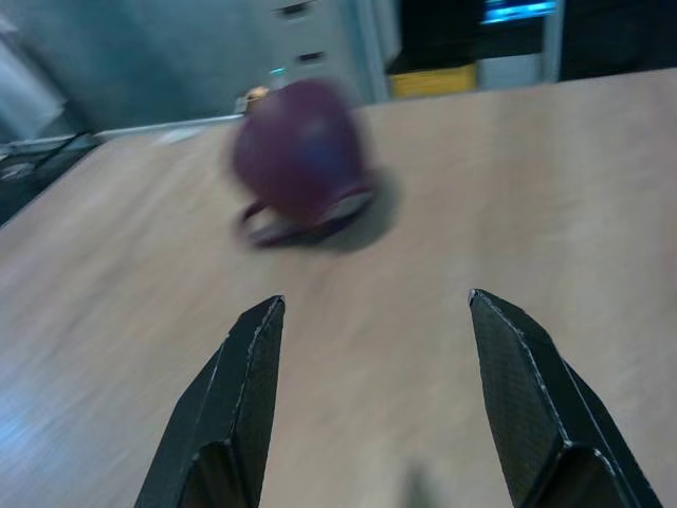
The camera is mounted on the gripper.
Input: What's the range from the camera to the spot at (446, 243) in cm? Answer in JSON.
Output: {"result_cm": 27}
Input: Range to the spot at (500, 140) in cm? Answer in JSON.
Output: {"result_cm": 33}
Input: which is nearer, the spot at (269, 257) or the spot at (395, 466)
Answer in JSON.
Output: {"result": "spot at (395, 466)"}
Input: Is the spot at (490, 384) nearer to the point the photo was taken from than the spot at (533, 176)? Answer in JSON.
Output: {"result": true}
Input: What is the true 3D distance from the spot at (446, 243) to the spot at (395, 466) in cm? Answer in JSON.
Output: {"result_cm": 13}
